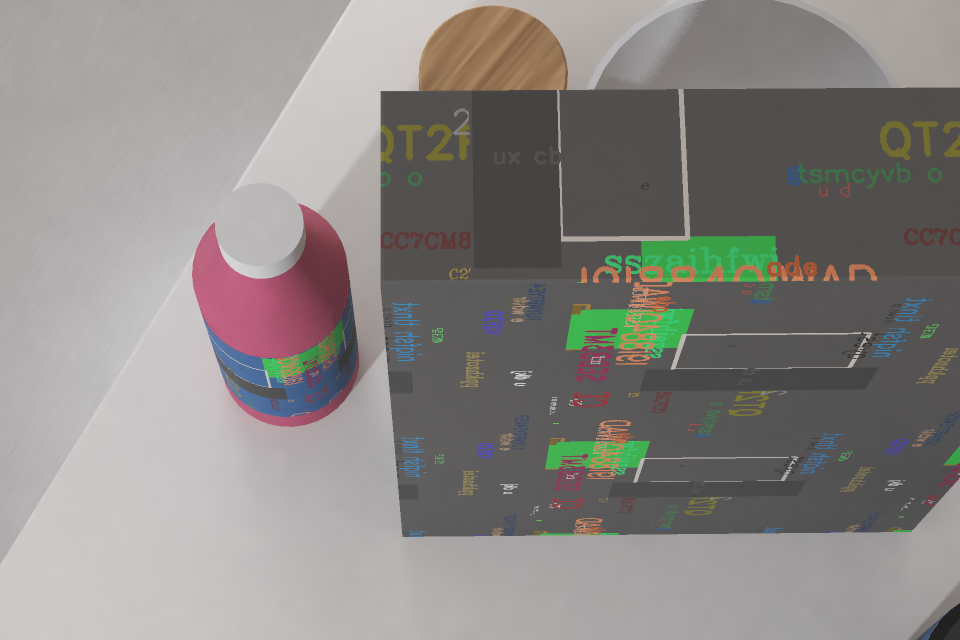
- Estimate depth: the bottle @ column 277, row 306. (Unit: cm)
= 77.2
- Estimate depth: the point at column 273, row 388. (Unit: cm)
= 83.7
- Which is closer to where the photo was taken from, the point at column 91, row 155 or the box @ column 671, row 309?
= box @ column 671, row 309
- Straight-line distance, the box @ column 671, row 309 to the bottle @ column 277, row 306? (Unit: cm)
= 20.5
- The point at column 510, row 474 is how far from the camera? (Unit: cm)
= 78.1
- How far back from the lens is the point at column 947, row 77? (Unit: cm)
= 94.1
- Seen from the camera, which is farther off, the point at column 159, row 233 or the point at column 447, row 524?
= point at column 159, row 233
